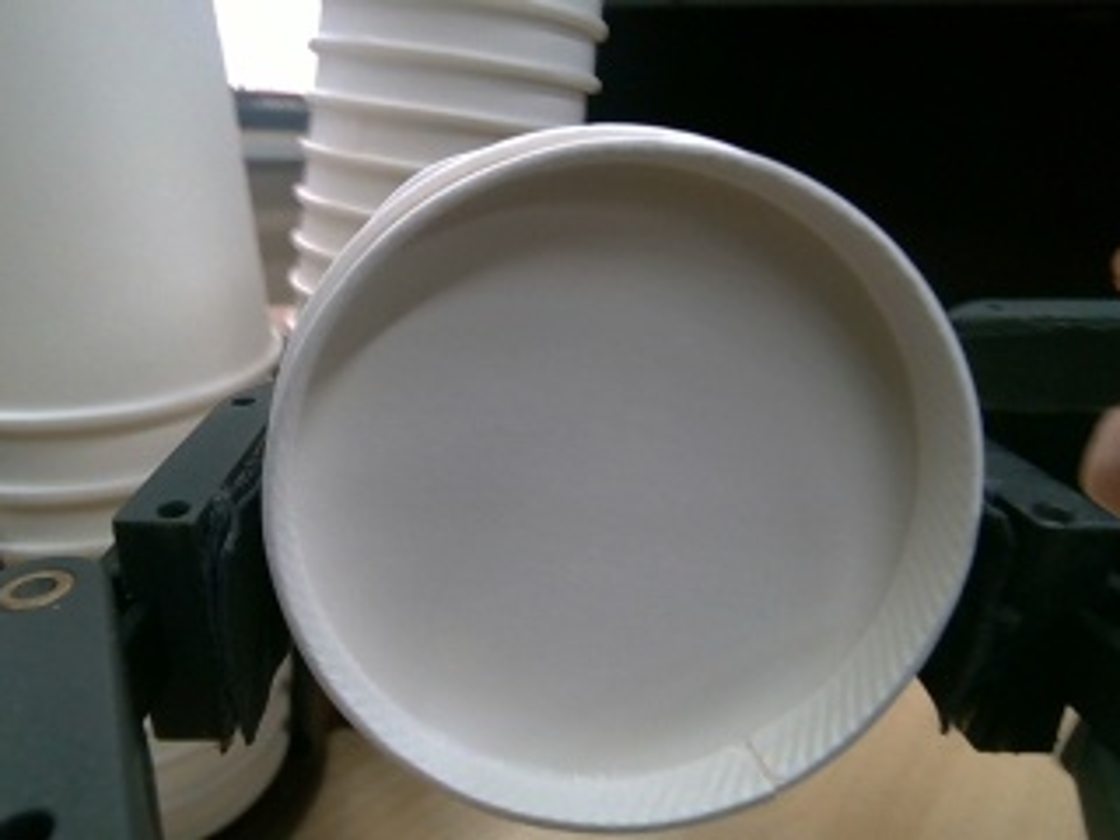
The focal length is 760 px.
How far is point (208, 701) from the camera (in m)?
0.075
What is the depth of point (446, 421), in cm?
7.7
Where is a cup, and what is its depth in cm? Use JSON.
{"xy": [624, 474], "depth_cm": 7.8}
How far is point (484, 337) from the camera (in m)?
0.075
